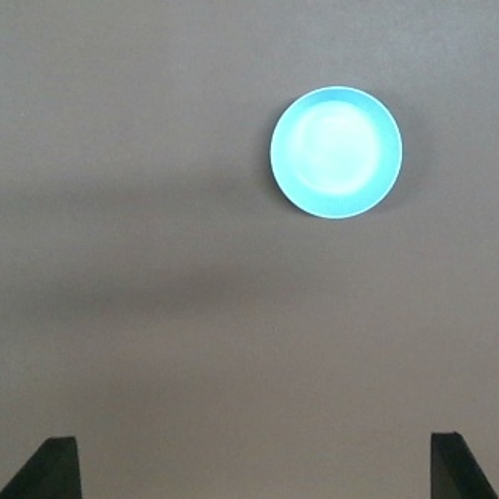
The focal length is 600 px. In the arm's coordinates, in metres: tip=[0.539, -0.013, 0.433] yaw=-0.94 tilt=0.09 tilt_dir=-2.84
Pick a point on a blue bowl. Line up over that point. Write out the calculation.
Blue bowl: pixel (338, 139)
Going straight down, the gripper lands at: (291, 199)
Gap right in the image ≈ 0.046 m
Gap up in the image ≈ 0.059 m
Image right, in the arm's axes = (cos(yaw), sin(yaw)) = (cos(-0.94), sin(-0.94)) = (0.590, -0.808)
Image up, in the arm's axes = (-sin(yaw), cos(yaw)) = (0.808, 0.590)
Move = gap right × image right + gap up × image up = 0.046 × (0.590, -0.808) + 0.059 × (0.808, 0.590) = (0.075, -0.002) m
Target = tip + move = (0.539, -0.013) + (0.075, -0.002) = (0.614, -0.015) m
Length of the move = √(0.075² + (-0.002)²) = 0.075 m
Lined up before moving (within 0.02 m)? 0.075 ≥ 0.02, so no
